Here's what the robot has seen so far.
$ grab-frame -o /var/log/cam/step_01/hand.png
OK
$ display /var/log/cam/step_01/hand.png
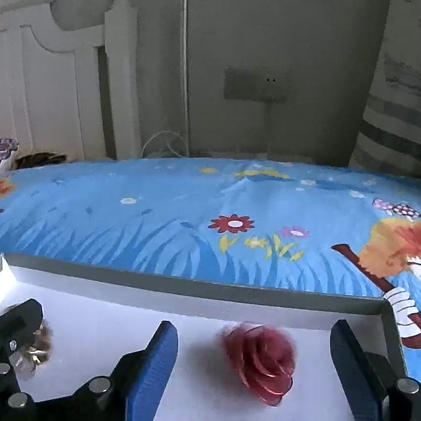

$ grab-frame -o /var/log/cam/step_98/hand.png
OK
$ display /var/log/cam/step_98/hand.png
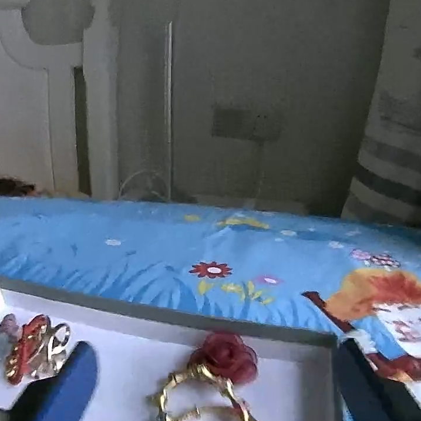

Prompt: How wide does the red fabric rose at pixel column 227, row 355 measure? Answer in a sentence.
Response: The width of the red fabric rose at pixel column 227, row 355 is 4 centimetres.

